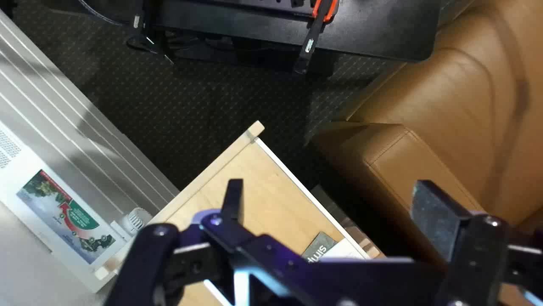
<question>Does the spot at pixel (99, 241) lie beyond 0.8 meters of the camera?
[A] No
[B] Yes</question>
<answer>[A]</answer>
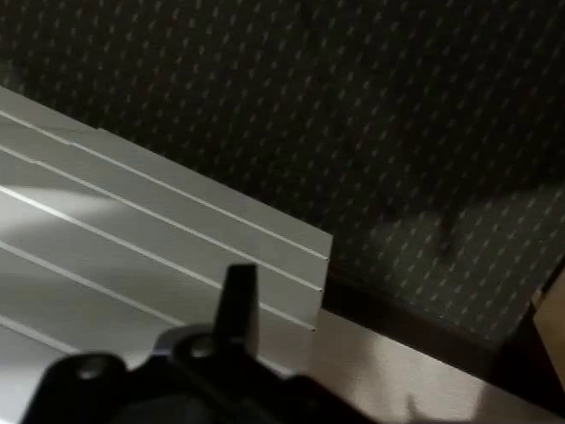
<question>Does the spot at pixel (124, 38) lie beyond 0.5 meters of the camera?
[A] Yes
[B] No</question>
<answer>[A]</answer>
